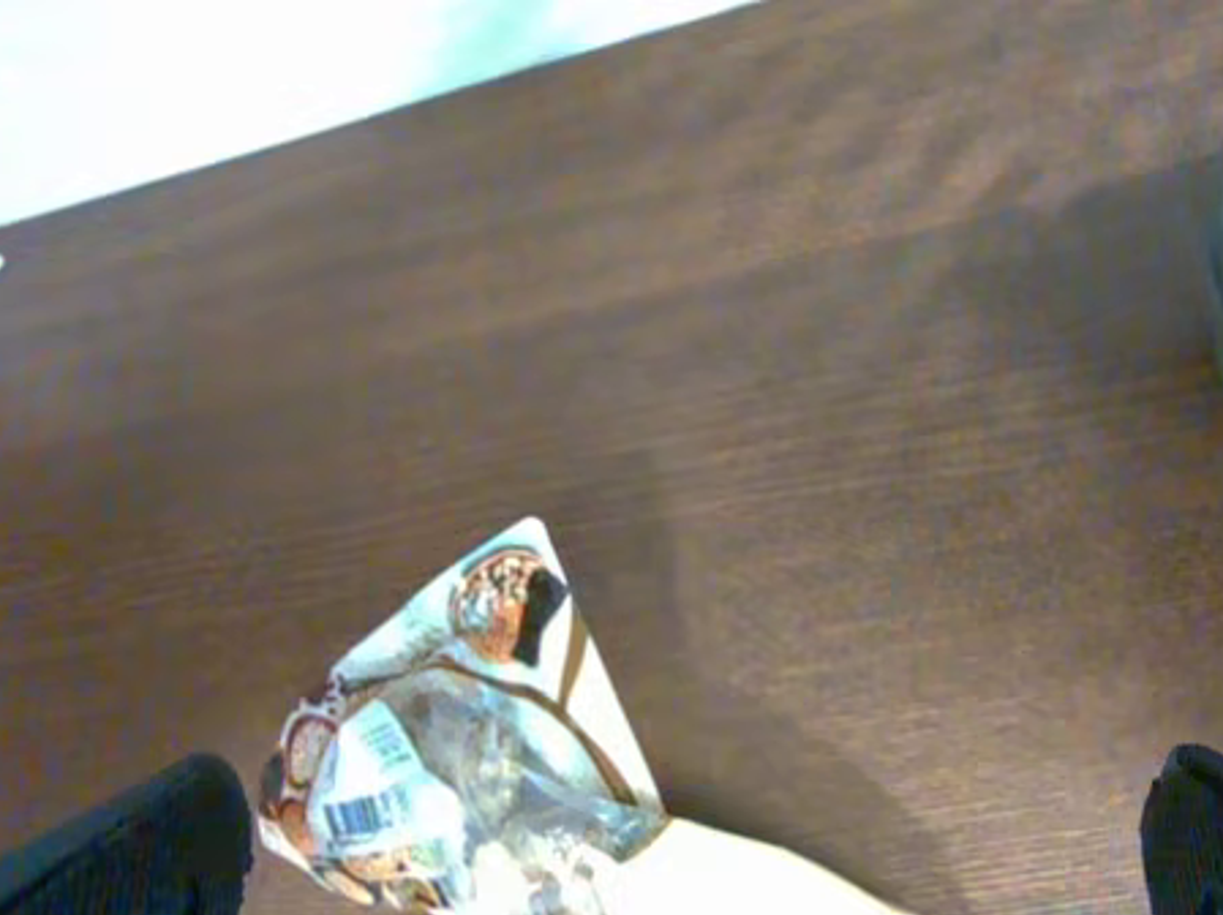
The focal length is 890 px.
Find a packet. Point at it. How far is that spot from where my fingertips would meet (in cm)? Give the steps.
Where the fingertips would meet: at (709, 804), depth: about 9.5 cm
Packet: at (458, 788), depth: about 25.0 cm
Ahead = object depth - fingertip depth = 25.0 - 9.5 = 15.5 cm
Right of the fingertips: about -7.3 cm
Down from the fingertips: about 5.0 cm
Distance = sqrt(ahead^2 + right^2 + down^2) = sqrt(15.5^2 + (-7.3)^2 + 5.0^2) = 17.8 cm
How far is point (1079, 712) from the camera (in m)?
0.259
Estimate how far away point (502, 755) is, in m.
0.262
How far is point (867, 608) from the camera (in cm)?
28.6
